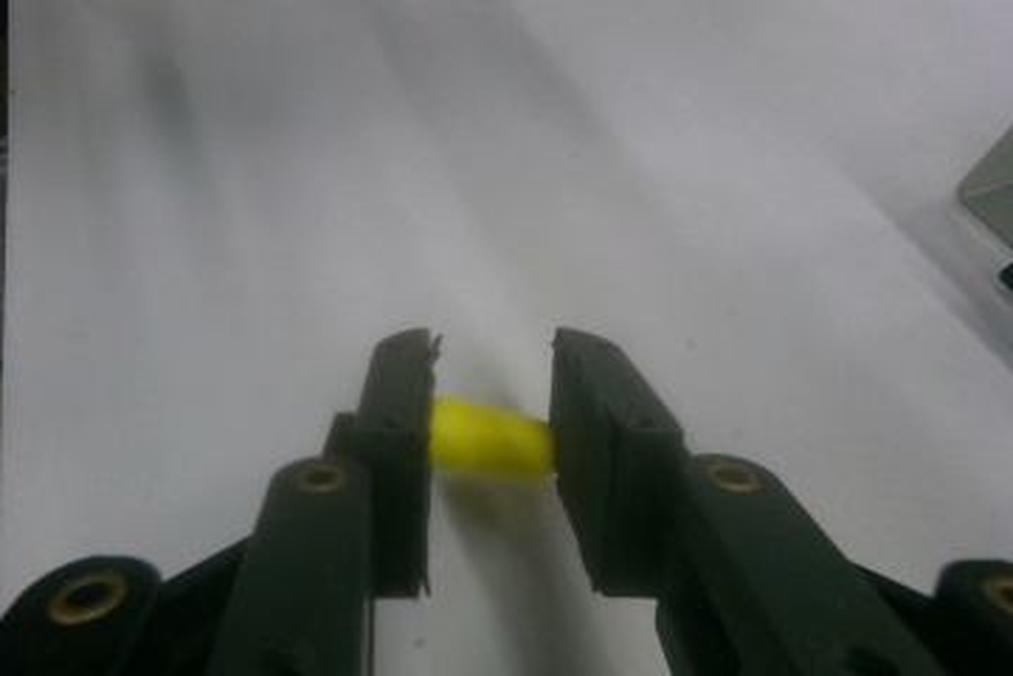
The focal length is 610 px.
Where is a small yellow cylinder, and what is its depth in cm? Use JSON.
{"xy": [491, 437], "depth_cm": 8.7}
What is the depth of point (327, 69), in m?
0.183
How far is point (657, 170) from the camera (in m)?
0.156
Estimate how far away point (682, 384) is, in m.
0.127
